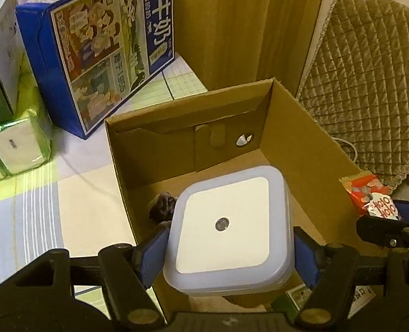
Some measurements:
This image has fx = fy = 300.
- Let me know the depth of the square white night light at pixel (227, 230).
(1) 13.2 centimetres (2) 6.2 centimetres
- (1)
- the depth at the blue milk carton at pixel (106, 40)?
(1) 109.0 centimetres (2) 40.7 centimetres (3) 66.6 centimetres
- (2)
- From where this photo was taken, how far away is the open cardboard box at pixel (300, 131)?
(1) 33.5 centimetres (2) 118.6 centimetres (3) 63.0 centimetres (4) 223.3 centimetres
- (1)
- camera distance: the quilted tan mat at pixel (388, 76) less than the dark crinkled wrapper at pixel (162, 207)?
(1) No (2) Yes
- (1)
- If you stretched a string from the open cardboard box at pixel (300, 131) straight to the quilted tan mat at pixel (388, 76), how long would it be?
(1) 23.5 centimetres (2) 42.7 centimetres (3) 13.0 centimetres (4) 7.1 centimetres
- (2)
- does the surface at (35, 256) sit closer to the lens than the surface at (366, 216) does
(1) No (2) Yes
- (1)
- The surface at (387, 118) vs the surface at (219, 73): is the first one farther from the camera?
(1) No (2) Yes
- (1)
